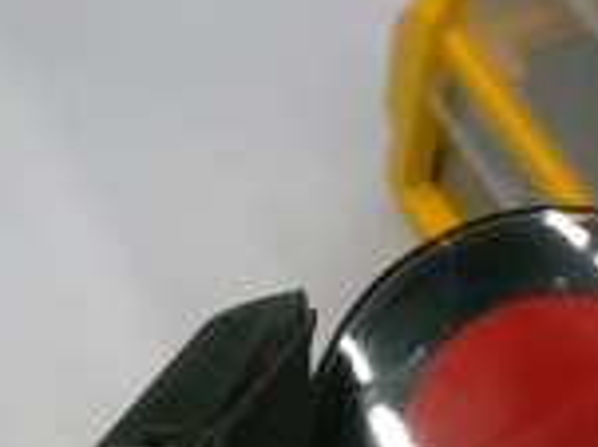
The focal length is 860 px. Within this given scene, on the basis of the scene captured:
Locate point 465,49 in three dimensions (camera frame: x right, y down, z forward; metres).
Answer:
(0.060, -0.062, 0.310)

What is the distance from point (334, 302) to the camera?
38.9cm

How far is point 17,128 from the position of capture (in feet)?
1.444

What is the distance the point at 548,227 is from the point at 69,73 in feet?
1.312

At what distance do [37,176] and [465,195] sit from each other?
0.195 metres

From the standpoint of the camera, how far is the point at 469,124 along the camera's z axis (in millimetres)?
318

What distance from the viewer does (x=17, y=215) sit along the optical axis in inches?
16.29

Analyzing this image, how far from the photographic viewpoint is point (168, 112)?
446 millimetres

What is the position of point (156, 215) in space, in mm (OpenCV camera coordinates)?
(-61, -3, 414)

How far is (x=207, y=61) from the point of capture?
46.5 centimetres

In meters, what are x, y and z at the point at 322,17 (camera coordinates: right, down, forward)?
(0.016, -0.110, 0.484)

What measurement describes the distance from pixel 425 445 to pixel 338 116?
0.373 metres

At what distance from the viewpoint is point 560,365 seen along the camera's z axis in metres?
0.082

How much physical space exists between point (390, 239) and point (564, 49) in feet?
0.530

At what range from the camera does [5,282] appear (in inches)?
15.57

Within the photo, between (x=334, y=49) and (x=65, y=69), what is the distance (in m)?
0.132

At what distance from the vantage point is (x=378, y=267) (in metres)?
0.398
